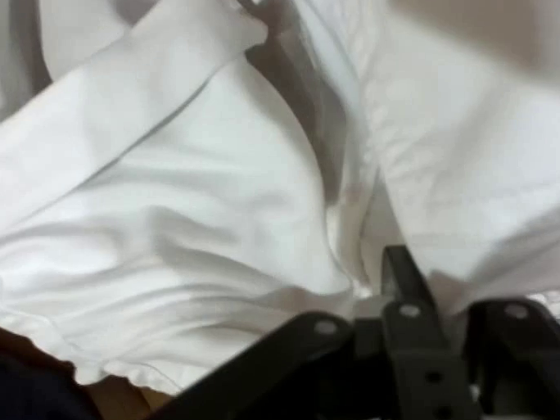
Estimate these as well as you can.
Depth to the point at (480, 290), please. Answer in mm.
approx. 138 mm

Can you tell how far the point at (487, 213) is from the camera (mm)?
approx. 134 mm

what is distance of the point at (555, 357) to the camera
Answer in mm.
approx. 100 mm

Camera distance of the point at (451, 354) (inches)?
approx. 4 in

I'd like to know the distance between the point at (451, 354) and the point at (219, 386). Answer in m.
approx. 0.04 m

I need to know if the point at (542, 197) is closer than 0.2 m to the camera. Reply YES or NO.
YES

